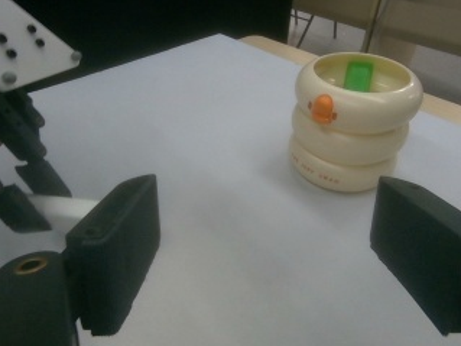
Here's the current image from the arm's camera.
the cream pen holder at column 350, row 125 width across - 9.7 cm
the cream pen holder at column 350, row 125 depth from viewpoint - 24.2 cm
